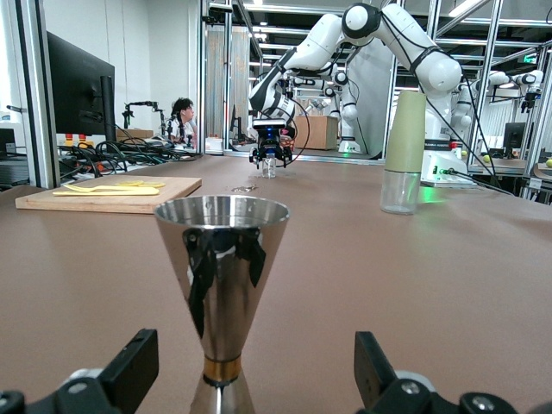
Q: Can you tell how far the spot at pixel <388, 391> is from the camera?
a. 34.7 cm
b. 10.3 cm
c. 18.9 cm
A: b
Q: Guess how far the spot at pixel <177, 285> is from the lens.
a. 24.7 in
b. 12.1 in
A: b
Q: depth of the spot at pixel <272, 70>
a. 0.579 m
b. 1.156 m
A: b
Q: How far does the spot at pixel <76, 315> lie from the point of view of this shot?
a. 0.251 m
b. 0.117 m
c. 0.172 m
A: a
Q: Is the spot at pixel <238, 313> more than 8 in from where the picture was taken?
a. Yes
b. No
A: b
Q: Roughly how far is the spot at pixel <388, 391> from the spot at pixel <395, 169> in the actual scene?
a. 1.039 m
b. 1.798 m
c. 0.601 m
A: c
